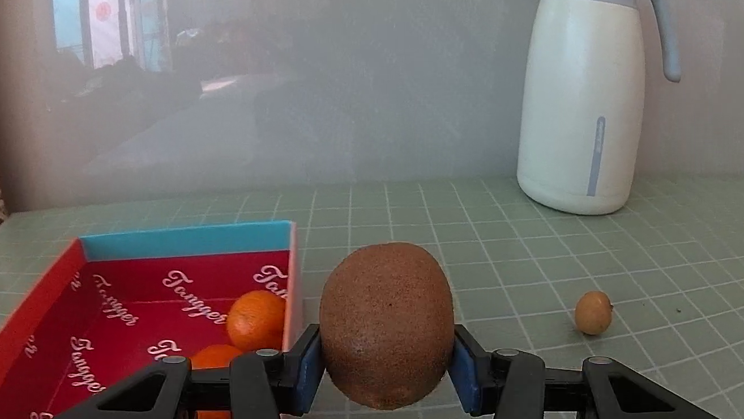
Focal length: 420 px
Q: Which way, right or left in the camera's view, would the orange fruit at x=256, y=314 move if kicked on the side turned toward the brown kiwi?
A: left
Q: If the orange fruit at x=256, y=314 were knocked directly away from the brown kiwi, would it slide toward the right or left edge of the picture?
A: left
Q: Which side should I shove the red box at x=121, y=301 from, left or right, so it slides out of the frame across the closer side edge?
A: right
